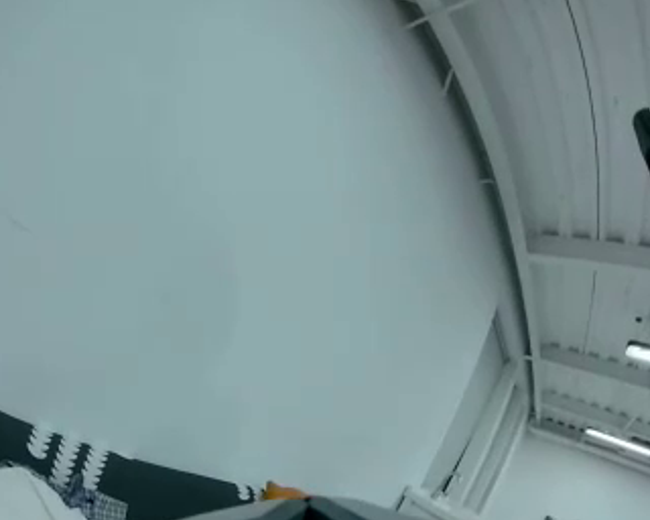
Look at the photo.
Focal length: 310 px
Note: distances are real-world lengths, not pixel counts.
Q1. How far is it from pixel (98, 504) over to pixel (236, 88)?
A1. 0.947 m

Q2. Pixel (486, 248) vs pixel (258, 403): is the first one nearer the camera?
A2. no

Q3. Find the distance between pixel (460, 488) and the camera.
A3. 2.258 m

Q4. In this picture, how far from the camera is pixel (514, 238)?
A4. 1.787 m

